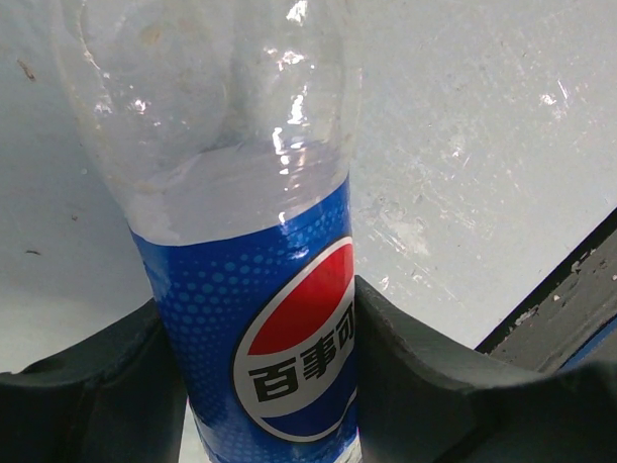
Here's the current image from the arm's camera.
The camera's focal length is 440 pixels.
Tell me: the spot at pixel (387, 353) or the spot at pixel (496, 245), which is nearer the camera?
spot at pixel (387, 353)
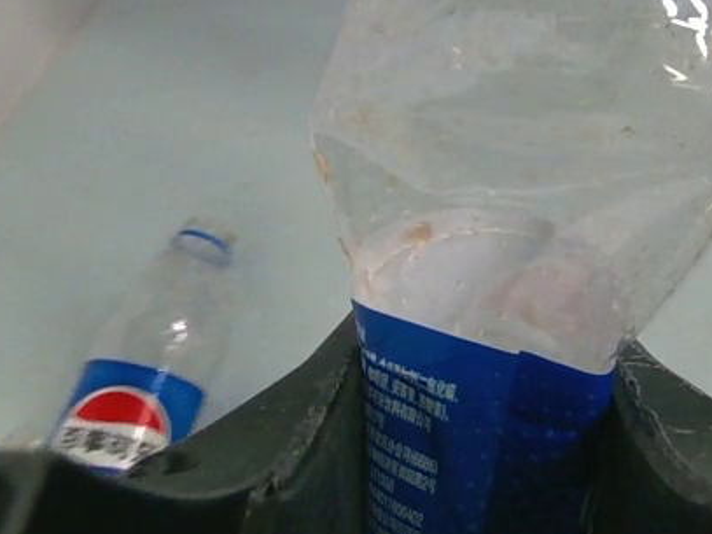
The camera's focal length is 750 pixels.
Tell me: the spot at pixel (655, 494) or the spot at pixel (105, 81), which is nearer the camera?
spot at pixel (655, 494)
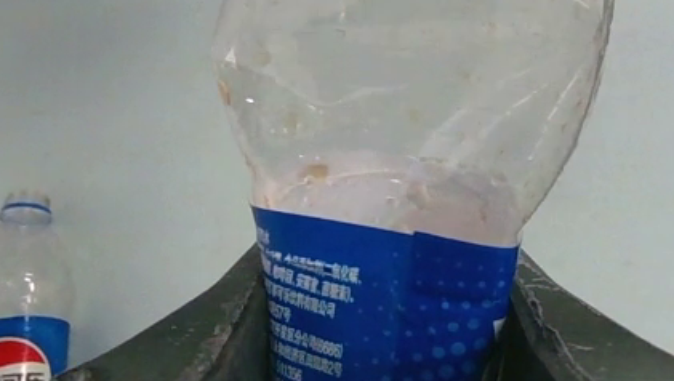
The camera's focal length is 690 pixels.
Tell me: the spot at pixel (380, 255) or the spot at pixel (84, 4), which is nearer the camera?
spot at pixel (380, 255)
